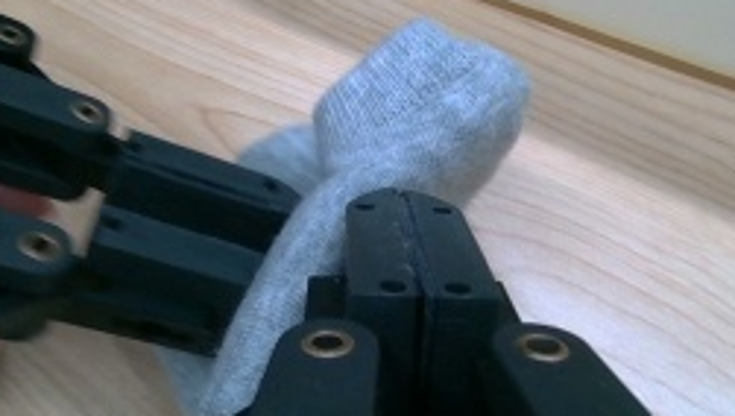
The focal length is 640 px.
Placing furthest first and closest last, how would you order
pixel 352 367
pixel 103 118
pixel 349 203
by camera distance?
pixel 103 118, pixel 349 203, pixel 352 367

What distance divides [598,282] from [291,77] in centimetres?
10.4

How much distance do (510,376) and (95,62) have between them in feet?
0.599

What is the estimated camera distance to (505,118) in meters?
0.099

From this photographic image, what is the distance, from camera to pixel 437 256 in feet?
0.256

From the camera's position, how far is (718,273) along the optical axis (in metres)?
0.142

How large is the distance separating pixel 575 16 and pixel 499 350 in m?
0.144

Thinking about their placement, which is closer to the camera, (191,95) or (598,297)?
(598,297)

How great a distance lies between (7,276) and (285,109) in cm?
10.6

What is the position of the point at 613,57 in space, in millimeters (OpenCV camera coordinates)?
(70, -43, 186)

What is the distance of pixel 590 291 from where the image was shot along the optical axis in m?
0.141

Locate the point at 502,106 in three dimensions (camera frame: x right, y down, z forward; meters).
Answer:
(0.020, -0.015, 0.098)

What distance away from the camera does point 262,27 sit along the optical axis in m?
0.206

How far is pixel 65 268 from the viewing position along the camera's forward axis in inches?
3.64

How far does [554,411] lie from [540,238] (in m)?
0.095

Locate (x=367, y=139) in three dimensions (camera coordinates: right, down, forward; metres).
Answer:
(0.000, -0.010, 0.096)

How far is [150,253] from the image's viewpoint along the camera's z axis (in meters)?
0.094

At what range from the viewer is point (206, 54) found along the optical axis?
20.1cm

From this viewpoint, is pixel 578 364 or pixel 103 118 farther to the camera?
pixel 103 118

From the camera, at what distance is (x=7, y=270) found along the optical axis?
8.7cm

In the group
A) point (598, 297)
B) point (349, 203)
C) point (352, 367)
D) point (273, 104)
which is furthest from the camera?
point (273, 104)

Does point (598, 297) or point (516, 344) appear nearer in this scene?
point (516, 344)

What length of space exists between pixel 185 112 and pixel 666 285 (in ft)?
0.440
